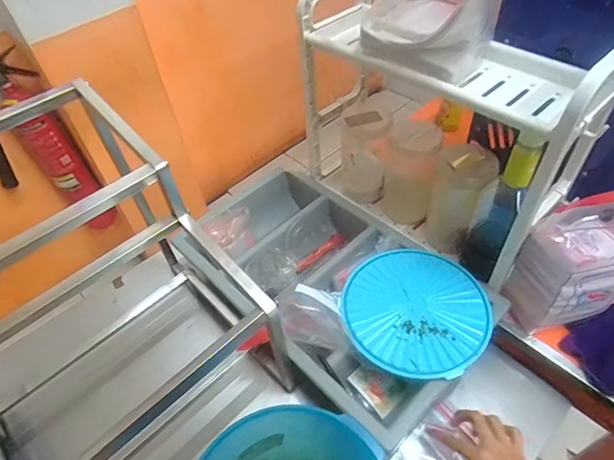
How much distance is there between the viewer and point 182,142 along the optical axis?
1.55 m

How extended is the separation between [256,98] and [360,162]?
1.17m

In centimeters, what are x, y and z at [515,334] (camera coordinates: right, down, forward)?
(31.2, 15.6, 63.3)

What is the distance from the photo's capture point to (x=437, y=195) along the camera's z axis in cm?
70.4

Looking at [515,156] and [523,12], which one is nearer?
[515,156]

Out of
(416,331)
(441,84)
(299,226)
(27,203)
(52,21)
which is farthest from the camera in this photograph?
(27,203)

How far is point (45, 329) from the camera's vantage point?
874mm

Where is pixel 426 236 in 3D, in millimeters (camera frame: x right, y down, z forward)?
(213, 13, 756)

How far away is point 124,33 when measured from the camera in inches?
49.58

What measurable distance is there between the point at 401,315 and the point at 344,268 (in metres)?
0.15

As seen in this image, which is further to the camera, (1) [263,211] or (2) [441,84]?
(1) [263,211]

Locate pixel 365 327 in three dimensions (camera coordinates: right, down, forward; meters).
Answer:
(0.082, 0.137, 0.599)

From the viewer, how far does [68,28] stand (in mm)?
1160

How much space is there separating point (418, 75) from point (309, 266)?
391mm

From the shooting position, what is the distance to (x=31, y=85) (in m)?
1.20

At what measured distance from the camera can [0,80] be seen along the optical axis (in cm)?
118.1

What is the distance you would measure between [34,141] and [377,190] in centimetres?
109.1

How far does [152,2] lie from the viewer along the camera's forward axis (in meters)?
1.46

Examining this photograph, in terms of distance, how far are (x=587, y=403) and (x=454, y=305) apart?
22.7 cm

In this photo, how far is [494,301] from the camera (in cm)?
62.3

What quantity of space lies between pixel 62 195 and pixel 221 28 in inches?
32.52

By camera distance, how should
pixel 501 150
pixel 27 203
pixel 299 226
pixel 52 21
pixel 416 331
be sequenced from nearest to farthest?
1. pixel 416 331
2. pixel 501 150
3. pixel 299 226
4. pixel 52 21
5. pixel 27 203

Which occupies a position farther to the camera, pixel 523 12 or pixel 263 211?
pixel 263 211
